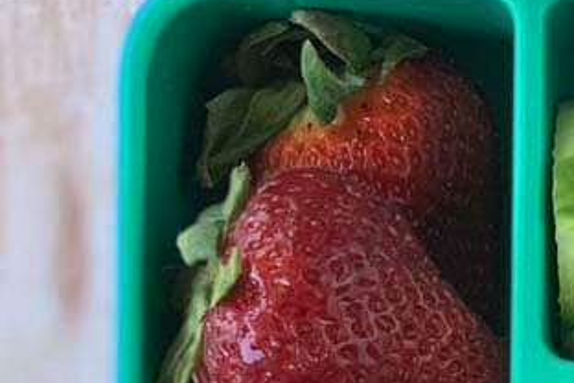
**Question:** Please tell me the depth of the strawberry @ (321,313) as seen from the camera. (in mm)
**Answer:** I'd say 481 mm.

